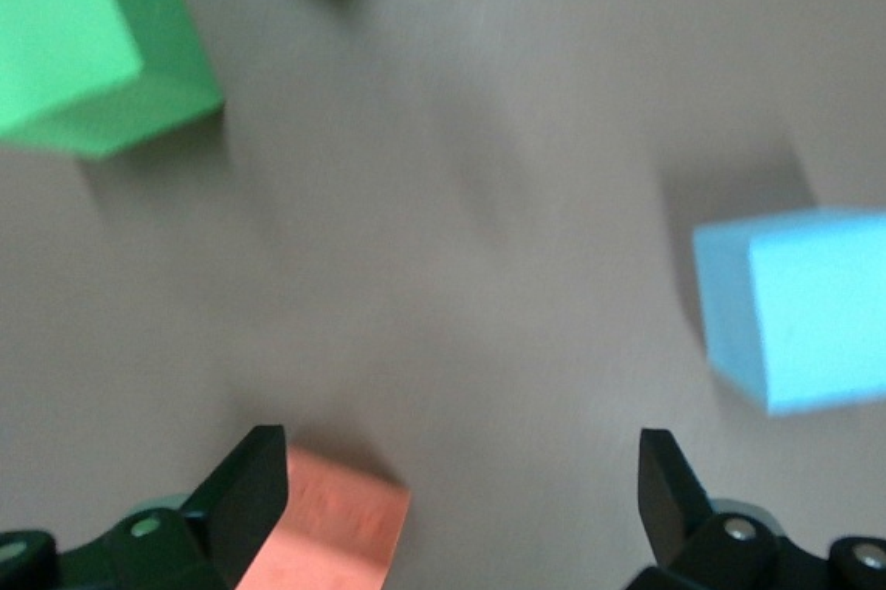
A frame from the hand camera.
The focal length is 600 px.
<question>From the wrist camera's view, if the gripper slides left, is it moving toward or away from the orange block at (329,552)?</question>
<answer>Toward</answer>
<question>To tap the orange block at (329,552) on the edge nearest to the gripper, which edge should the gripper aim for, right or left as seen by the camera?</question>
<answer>Right</answer>
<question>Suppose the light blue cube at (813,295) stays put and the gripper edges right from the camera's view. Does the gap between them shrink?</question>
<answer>Yes</answer>
